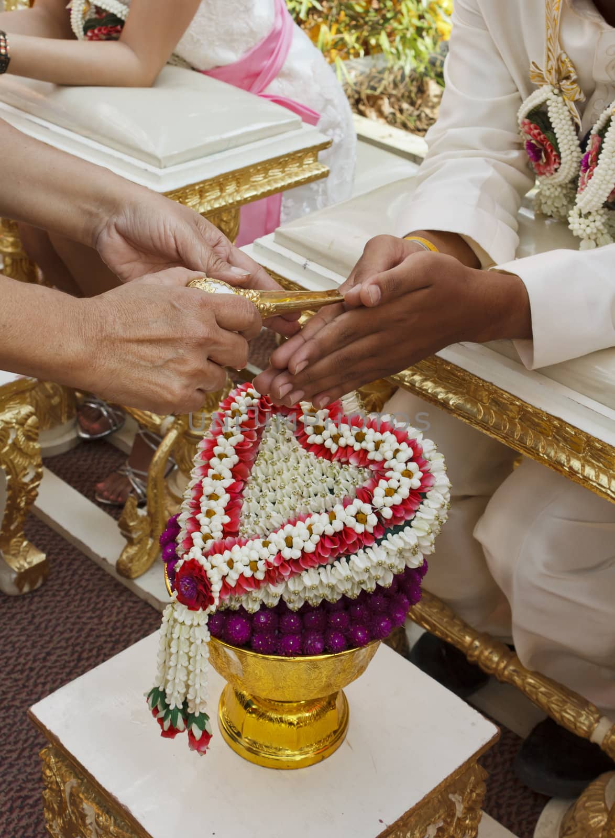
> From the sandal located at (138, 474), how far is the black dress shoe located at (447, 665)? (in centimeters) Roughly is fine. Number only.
52
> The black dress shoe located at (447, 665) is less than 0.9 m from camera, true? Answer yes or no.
No
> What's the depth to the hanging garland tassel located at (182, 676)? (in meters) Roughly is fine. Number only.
0.99
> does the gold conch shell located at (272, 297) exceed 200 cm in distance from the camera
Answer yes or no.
No
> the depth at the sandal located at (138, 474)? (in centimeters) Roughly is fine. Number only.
178
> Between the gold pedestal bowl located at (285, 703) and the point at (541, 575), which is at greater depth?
point at (541, 575)
